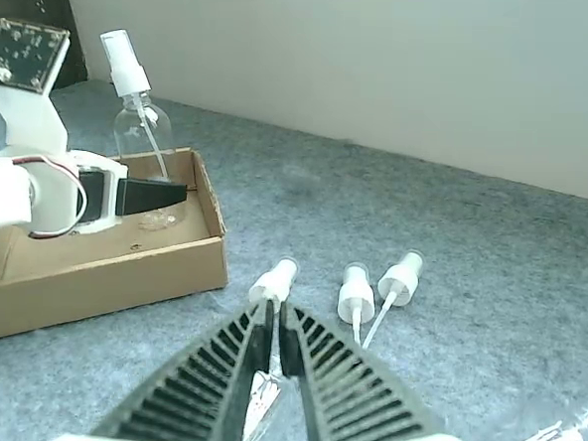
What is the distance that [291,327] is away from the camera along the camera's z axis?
0.11 m

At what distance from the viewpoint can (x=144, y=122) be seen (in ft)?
1.08

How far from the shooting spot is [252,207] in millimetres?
401

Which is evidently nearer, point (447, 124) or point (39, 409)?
point (39, 409)

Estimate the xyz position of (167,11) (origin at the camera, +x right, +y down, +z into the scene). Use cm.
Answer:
(-15.8, -26.1, 56.9)

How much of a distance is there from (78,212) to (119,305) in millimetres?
66

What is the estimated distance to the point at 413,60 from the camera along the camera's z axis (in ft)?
1.42

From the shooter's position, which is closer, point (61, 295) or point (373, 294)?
point (61, 295)

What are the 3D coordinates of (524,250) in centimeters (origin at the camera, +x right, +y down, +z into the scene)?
(17.9, 2.3, 34.2)

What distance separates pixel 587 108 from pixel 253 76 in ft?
1.15

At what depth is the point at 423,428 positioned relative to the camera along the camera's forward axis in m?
0.08

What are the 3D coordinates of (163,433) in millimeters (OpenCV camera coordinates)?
(-22, 36, 77)

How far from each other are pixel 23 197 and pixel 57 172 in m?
0.02

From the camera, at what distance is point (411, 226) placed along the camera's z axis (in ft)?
1.22

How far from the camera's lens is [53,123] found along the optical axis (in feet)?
0.81

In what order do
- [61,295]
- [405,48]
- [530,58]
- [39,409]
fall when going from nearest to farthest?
1. [39,409]
2. [61,295]
3. [530,58]
4. [405,48]

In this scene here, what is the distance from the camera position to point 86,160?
268mm

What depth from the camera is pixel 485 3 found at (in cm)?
37.6

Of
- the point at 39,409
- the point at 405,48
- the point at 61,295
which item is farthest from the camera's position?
the point at 405,48

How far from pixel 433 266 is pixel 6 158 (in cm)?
27.9

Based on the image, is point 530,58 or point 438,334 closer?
point 438,334

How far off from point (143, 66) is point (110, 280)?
455 mm

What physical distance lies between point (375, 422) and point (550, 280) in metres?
0.29
